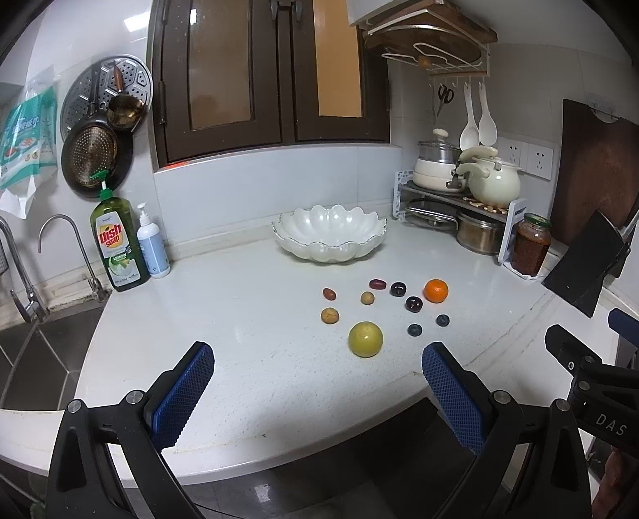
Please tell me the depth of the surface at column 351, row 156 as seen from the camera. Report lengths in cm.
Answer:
72.4
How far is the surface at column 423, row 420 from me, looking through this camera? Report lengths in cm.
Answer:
28.6
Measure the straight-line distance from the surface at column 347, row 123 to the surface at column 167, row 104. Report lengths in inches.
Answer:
21.8
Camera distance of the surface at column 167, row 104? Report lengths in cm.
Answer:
50.0
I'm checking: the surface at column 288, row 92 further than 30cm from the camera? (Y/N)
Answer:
Y
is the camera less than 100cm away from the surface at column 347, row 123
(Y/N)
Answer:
Y
